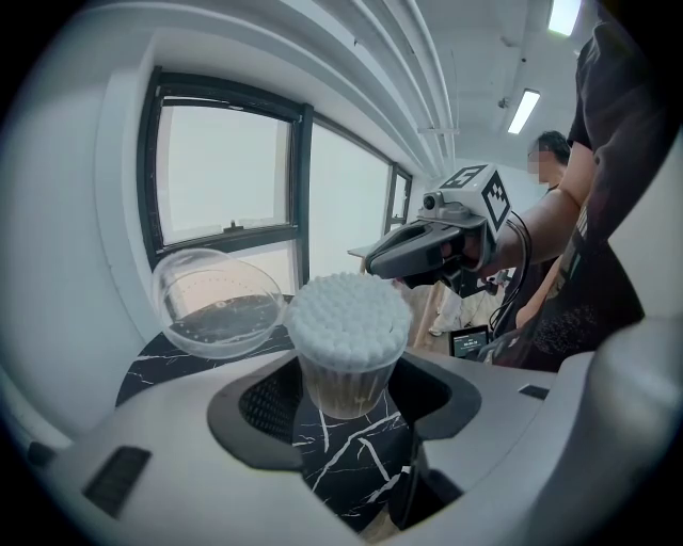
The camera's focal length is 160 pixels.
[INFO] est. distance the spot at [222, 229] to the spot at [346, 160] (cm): 122.6
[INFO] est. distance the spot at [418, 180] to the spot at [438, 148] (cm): 107.5
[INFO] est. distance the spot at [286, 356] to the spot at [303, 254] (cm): 115.8
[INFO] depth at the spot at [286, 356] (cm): 7.3
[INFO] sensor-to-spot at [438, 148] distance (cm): 168.0
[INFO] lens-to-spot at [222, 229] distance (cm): 76.9
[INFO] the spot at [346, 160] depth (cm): 134.4
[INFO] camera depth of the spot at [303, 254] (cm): 118.6
